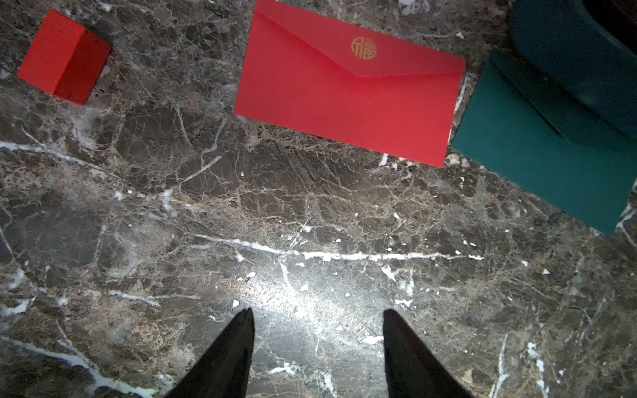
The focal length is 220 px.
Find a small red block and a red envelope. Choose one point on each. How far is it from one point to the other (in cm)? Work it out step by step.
Small red block: pixel (65, 60), depth ≈ 17.8 cm
Red envelope: pixel (339, 82), depth ≈ 22.6 cm
Difference across the image ≈ 22.6 cm
Depth difference = 22.6 - 17.8 = 4.8 cm
Total distance = sqrt(difference across the image^2 + depth difference^2) = sqrt(22.6^2 + 4.8^2) = 23.1 cm
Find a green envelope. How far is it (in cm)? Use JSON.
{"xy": [534, 136], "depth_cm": 24.5}
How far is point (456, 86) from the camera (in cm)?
23.6
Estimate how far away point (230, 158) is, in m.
0.22
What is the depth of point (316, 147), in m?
0.23
